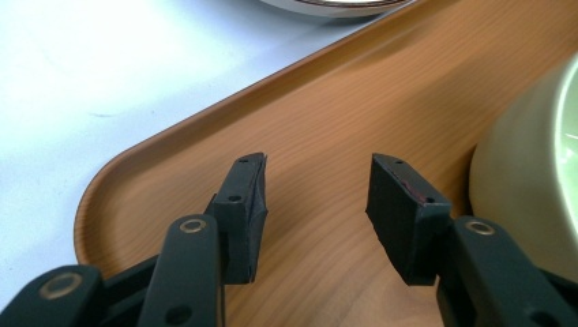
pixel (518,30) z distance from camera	0.270 m
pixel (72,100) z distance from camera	0.165 m
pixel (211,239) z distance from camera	0.065 m
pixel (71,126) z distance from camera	0.161 m
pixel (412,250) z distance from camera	0.077 m
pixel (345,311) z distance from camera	0.160 m
